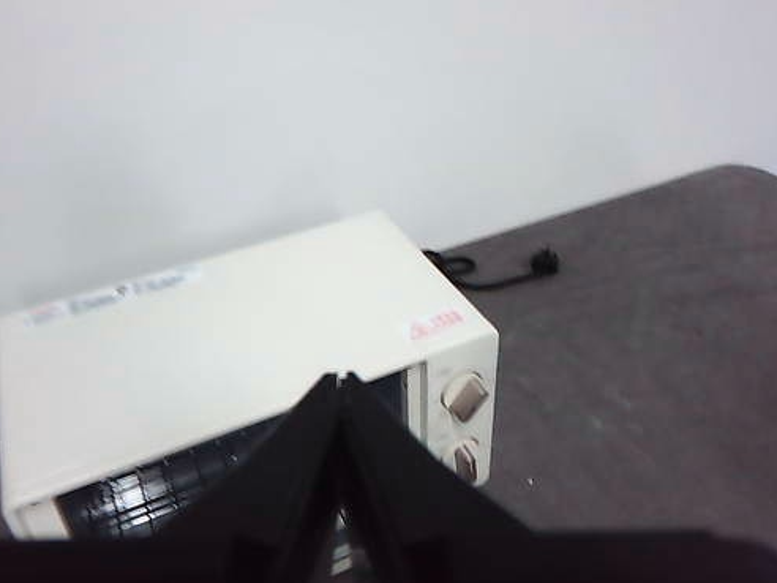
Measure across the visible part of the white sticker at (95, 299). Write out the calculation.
Actual size ≈ 14.8 cm
Endpoints: (25, 320), (200, 270)
Size in the image = √((200 − 25)² + (320 − 270)²) = 182 px
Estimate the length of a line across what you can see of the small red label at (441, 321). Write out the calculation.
Actual size ≈ 4.6 cm
Endpoints: (407, 333), (461, 315)
Size in the image = √((461 − 407)² + (333 − 315)²) = 57 px
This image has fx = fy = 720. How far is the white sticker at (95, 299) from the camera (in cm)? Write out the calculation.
Distance = focal length × actual size ÷ size in the image = 720 × 14.8 ÷ 182 = 58.5 cm
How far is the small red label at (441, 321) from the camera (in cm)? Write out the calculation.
Distance = focal length × actual size ÷ size in the image = 720 × 4.6 ÷ 57 = 58.1 cm
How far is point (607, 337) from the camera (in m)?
0.83
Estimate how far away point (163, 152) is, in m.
0.79
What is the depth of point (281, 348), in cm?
54.3
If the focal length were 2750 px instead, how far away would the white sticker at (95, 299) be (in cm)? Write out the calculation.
Distance = focal length × actual size ÷ size in the image = 2750 × 14.8 ÷ 182 = 223.6 cm
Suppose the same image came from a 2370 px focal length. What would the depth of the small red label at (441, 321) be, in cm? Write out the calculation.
Distance = focal length × actual size ÷ size in the image = 2370 × 4.6 ÷ 57 = 191.3 cm
